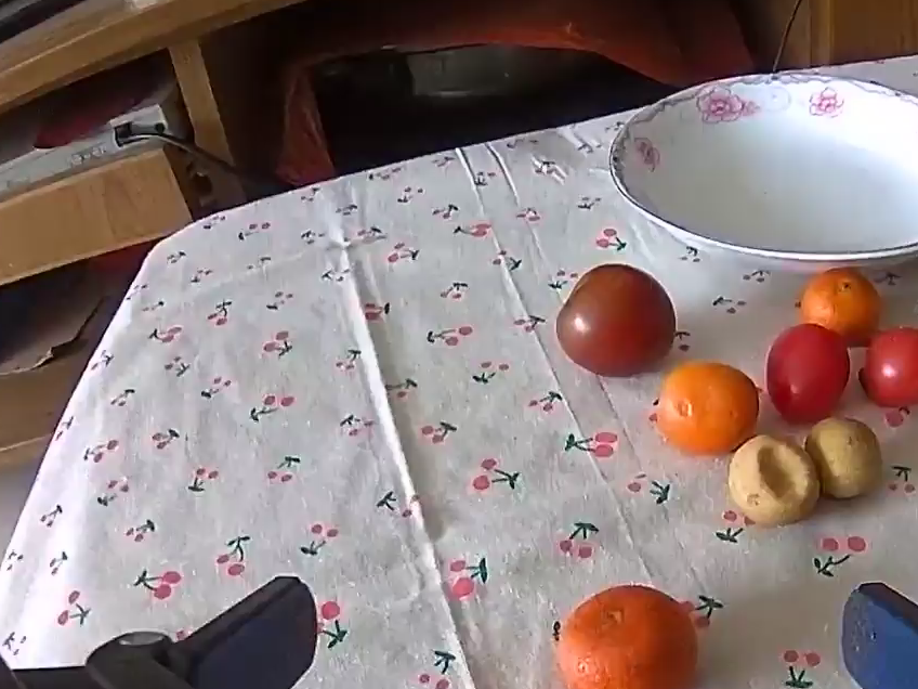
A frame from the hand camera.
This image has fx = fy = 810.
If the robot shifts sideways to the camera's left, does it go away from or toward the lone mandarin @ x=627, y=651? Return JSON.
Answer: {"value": "away from"}
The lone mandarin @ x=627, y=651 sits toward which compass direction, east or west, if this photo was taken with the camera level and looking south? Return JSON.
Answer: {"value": "west"}
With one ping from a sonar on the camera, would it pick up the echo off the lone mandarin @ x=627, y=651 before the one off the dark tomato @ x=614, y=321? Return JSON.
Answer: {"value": "yes"}
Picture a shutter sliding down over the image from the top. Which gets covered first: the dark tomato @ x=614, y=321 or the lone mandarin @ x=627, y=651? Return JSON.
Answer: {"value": "the dark tomato"}
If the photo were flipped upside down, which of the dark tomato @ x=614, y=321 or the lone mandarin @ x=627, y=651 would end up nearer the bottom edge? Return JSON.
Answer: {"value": "the dark tomato"}
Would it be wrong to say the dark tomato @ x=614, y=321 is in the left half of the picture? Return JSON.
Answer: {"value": "yes"}
